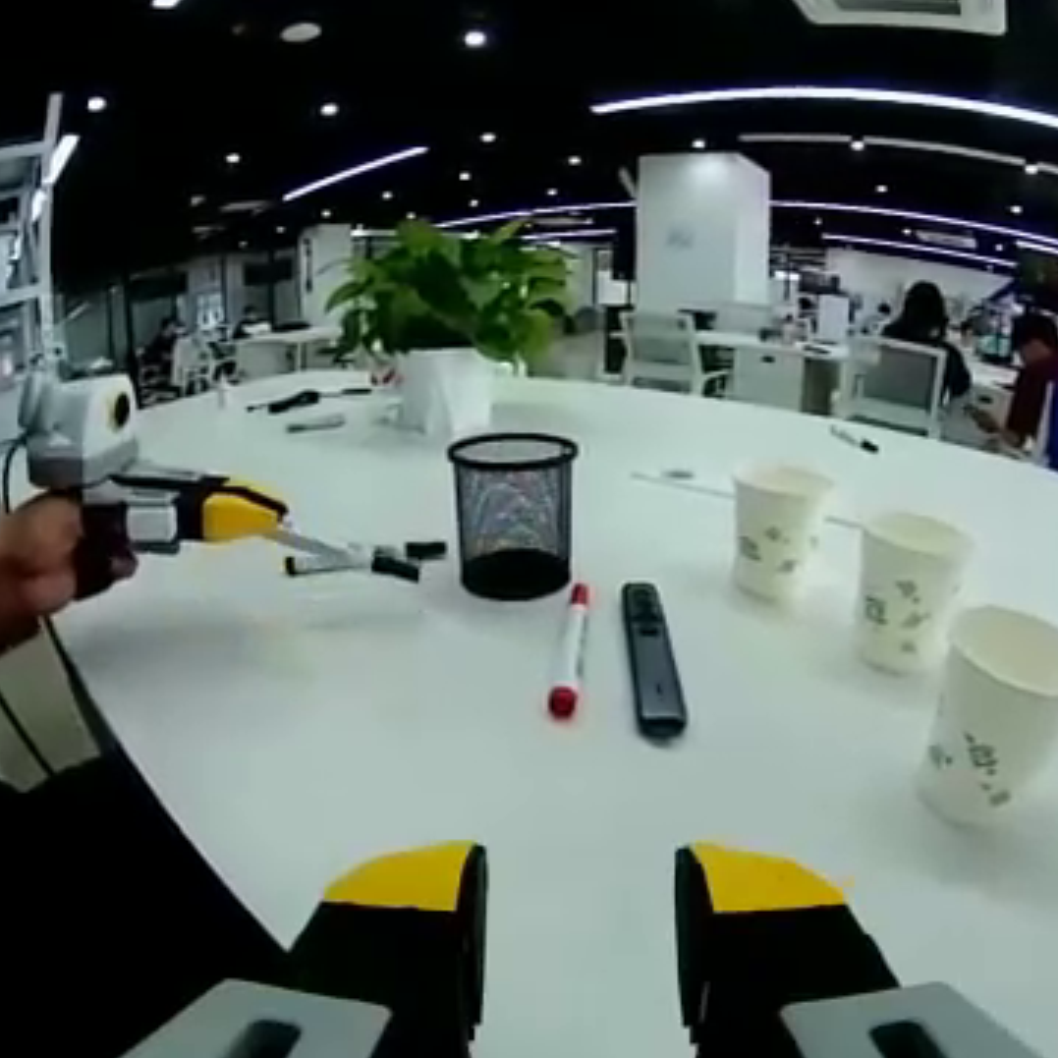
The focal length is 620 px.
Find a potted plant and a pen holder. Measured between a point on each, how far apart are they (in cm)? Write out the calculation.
Potted plant: at (443, 305), depth: about 78.9 cm
Pen holder: at (508, 475), depth: about 38.8 cm
Gap in the image plane: about 32.9 cm
Depth gap = 78.9 - 38.8 = 40.1 cm
Straight-line distance = sqrt(gap in the image plane^2 + depth gap^2) = sqrt(32.9^2 + 40.1^2) = 51.9 cm
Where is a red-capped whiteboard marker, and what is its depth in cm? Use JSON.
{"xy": [567, 673], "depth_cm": 32.9}
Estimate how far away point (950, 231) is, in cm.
480.3
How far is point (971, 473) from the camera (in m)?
0.796
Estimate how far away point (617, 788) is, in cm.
26.1
